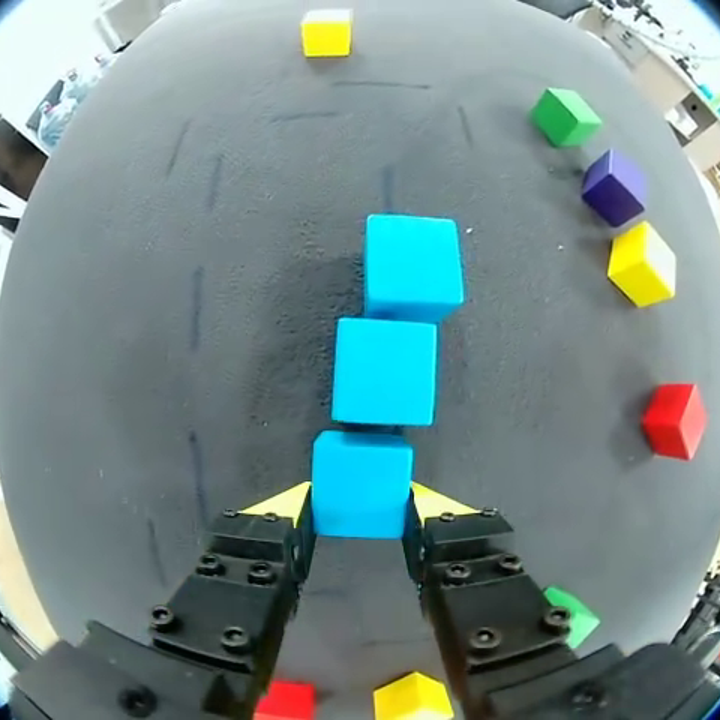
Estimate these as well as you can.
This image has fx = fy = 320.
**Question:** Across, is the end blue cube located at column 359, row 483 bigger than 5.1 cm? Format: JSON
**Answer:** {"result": false}

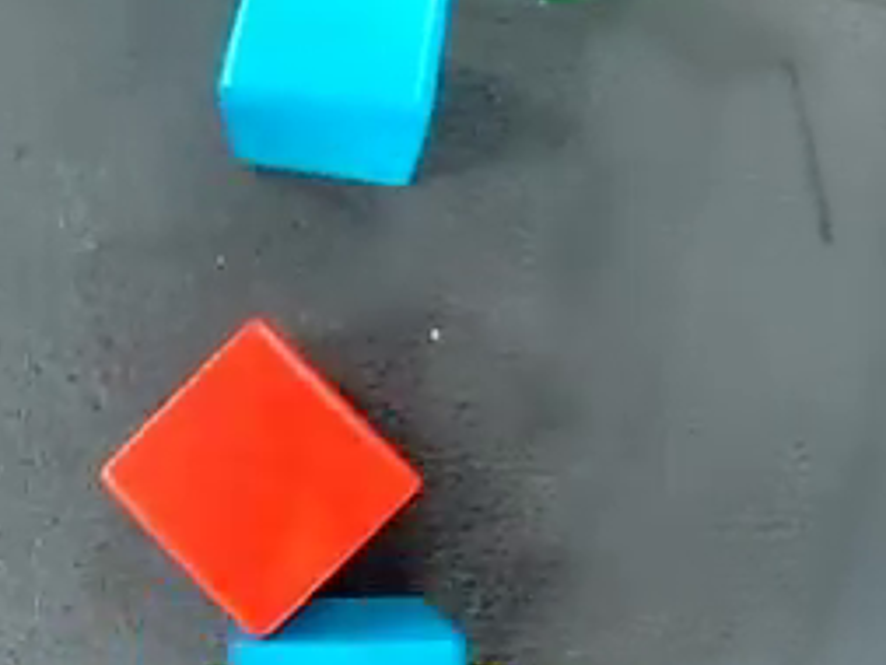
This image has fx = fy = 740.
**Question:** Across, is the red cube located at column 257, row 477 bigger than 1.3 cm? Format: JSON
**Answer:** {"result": true}

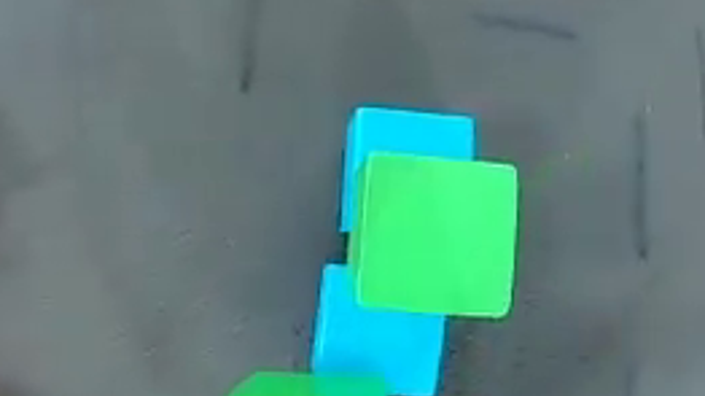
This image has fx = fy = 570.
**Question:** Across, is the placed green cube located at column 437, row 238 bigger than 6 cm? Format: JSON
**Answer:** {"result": false}

